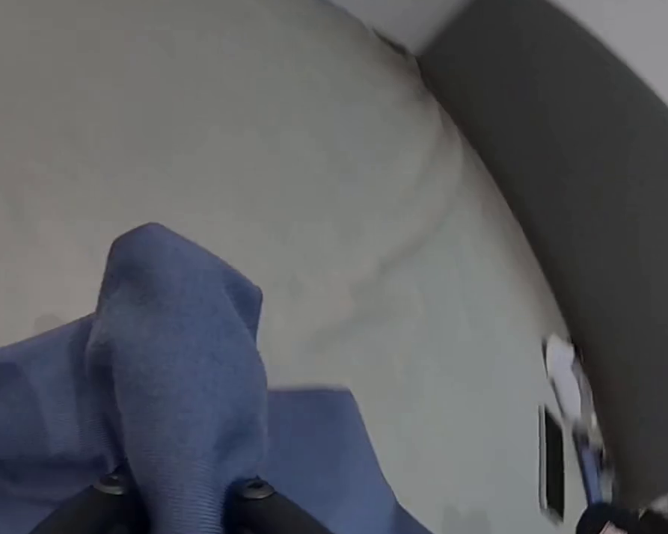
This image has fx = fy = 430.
the spot at pixel (161, 50) distance from lens: 39.0 centimetres
measured distance the spot at pixel (304, 174) to the spot at pixel (280, 516): 37.9 centimetres
camera-nearest of the spot at pixel (544, 124) and the spot at pixel (427, 1): the spot at pixel (544, 124)
measured depth of the spot at pixel (304, 174): 42.9 centimetres
